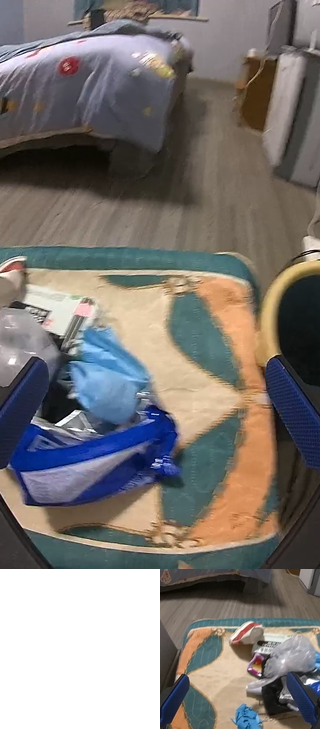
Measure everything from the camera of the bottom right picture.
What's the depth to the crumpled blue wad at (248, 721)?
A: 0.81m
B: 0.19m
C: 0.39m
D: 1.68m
B: 0.19m
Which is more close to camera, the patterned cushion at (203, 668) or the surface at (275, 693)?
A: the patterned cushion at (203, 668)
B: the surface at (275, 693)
B: the surface at (275, 693)
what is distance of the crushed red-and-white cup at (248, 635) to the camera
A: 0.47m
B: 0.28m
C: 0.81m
B: 0.28m
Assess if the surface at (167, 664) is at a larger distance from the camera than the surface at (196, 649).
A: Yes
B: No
A: Yes
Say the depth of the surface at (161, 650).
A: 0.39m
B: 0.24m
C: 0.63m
A: 0.39m
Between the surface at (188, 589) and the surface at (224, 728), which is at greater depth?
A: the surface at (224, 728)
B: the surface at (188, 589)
B: the surface at (188, 589)
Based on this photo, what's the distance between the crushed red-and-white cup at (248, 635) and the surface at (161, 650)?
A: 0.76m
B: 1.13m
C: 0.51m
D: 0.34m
D: 0.34m
